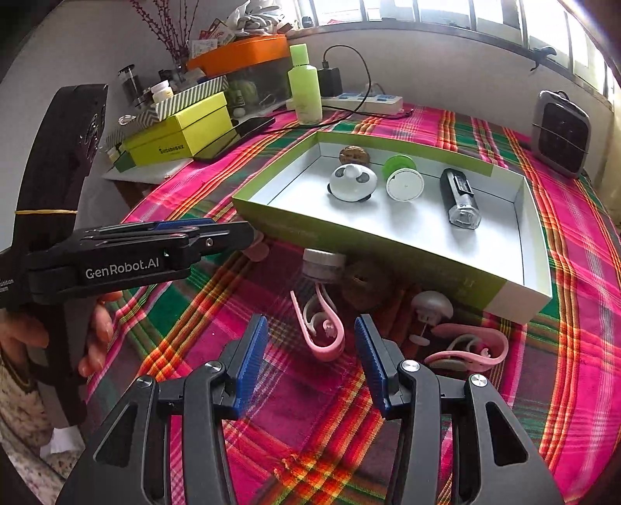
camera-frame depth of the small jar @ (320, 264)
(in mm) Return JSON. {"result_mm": 143}
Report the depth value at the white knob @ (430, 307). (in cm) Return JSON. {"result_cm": 11.4}
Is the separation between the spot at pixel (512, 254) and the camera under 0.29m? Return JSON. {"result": true}
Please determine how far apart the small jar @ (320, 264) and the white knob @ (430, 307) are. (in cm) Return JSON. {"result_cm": 6.8}
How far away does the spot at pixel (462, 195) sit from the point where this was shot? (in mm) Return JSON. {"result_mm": 162}
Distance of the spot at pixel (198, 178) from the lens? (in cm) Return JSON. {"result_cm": 31.2}
